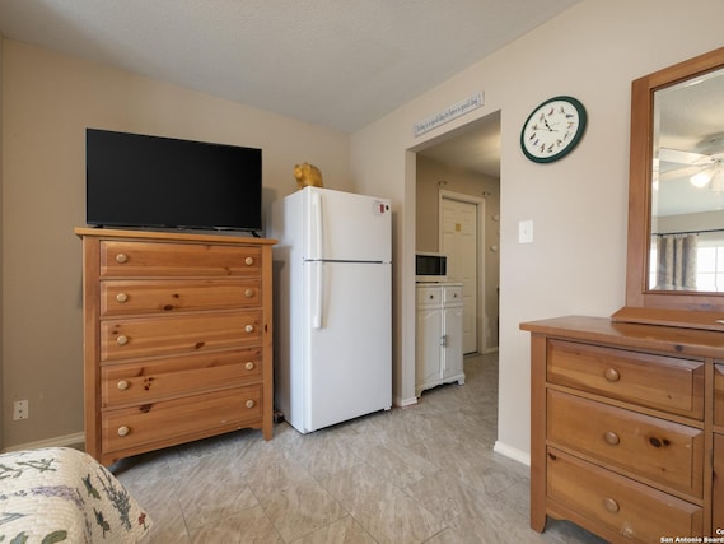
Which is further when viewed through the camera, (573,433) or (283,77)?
(283,77)

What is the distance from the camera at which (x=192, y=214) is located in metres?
2.06

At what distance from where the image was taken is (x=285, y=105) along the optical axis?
2644 mm

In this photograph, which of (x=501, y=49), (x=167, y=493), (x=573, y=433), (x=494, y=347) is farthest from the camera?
(x=494, y=347)

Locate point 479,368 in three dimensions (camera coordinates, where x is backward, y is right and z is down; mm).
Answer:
(-3690, 1331, 1099)

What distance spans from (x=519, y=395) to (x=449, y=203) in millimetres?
2734

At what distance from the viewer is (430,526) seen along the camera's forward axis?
137cm

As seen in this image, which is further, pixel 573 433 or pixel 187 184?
pixel 187 184

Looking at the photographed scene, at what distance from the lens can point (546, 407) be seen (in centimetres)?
128

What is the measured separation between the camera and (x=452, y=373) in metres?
3.11

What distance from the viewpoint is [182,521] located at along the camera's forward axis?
55.1 inches

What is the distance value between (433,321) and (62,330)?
2689mm

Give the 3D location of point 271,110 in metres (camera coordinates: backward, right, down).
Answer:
(-2.73, -0.76, -1.35)

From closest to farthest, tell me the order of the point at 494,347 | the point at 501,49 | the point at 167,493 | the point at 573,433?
the point at 573,433 → the point at 167,493 → the point at 501,49 → the point at 494,347

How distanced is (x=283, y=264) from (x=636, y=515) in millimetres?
2176

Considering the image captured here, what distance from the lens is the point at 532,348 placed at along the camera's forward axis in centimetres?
132

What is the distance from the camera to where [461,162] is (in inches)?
156

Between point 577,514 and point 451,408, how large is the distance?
140 centimetres

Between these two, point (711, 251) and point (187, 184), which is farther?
point (187, 184)

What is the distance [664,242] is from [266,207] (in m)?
2.45

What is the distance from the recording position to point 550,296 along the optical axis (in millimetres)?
1725

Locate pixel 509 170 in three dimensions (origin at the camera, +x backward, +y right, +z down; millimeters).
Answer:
(-1901, 864, -595)

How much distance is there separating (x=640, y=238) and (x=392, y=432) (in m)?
1.77
